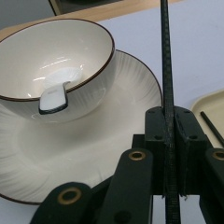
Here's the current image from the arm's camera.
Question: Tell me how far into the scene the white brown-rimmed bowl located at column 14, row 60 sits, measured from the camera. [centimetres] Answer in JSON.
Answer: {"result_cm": 21.8}

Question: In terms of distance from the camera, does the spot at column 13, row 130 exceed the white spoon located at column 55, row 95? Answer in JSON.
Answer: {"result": true}

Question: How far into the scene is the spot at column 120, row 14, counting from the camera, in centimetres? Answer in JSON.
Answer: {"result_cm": 37.2}

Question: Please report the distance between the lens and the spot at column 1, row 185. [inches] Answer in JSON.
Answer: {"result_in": 7.0}

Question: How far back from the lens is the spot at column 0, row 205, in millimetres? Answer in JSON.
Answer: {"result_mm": 194}

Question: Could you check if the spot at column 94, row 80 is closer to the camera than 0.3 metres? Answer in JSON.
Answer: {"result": true}

